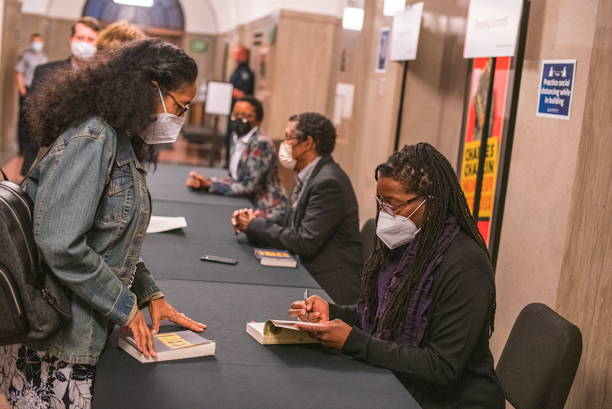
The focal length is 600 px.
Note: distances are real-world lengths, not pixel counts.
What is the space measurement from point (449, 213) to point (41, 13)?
15.7 metres

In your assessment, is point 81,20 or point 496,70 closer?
point 496,70

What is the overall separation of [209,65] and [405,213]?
17.3 meters

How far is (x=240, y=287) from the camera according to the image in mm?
2496

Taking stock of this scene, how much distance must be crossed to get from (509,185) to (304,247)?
49.7 inches

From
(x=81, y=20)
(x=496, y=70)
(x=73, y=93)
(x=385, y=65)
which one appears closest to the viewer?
(x=73, y=93)

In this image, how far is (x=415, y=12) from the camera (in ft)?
16.1

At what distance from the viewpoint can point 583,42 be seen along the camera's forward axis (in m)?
2.87

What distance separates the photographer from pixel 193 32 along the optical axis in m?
17.8

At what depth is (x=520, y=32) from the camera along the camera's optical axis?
3311 mm

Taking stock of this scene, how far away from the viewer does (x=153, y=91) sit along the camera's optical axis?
162 centimetres

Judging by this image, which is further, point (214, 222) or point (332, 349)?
point (214, 222)

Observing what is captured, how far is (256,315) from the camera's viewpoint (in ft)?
7.07

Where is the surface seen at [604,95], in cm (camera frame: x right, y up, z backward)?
(125, 46, -250)

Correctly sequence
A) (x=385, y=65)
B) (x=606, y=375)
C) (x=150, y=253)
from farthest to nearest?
(x=385, y=65), (x=150, y=253), (x=606, y=375)

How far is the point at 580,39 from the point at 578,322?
136cm

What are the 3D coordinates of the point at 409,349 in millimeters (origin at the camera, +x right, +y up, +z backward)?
(315, -438, -1809)

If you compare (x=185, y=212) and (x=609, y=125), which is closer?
(x=609, y=125)

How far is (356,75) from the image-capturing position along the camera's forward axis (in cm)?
689

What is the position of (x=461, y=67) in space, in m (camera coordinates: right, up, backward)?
(1.33, 1.17, -5.11)

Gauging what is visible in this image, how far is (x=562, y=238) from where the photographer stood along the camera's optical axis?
115 inches

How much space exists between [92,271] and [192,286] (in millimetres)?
928

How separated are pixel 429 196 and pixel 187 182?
11.2ft
